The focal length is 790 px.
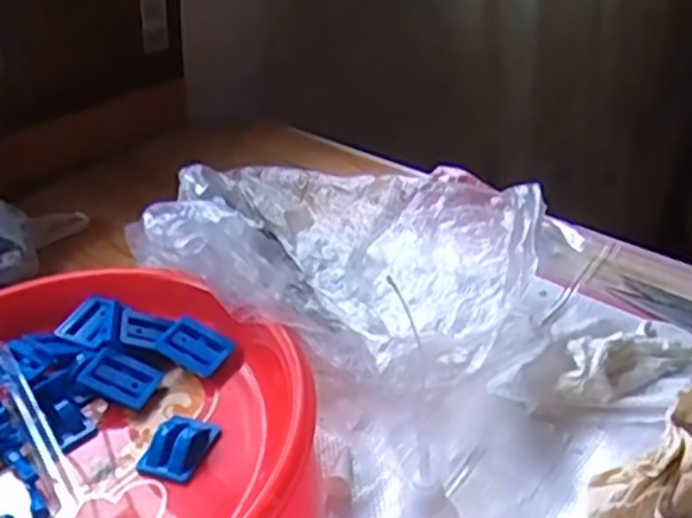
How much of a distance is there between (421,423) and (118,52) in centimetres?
51.6

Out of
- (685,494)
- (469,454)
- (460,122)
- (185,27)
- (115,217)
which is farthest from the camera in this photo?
(460,122)

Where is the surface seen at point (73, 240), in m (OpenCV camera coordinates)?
(-0.238, -0.016, 0.693)

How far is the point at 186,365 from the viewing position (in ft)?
1.708

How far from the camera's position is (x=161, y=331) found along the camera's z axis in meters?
0.544

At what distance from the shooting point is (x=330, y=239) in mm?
579

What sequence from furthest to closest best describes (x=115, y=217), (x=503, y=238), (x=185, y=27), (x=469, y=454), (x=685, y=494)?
(x=185, y=27) > (x=115, y=217) > (x=503, y=238) > (x=469, y=454) > (x=685, y=494)

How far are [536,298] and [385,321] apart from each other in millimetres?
131

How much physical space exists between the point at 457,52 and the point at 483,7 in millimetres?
111

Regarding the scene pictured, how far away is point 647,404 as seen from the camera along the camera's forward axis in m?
0.457

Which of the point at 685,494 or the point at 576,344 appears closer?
the point at 685,494

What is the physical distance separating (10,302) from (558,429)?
39.0cm

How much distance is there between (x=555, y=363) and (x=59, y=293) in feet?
1.163

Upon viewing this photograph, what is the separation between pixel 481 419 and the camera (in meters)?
0.472

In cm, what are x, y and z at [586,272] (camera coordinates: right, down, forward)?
(17.7, 1.0, 58.5)

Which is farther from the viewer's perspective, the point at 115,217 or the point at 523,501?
the point at 115,217

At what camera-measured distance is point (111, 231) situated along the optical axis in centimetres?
70.4

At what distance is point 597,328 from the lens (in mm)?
515

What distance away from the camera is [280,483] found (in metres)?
0.396

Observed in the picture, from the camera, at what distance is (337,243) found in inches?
22.59

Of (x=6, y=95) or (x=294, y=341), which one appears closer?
(x=294, y=341)

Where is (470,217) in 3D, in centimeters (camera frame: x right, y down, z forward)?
(8.3, -2.8, 52.8)

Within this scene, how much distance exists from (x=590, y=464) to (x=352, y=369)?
147mm
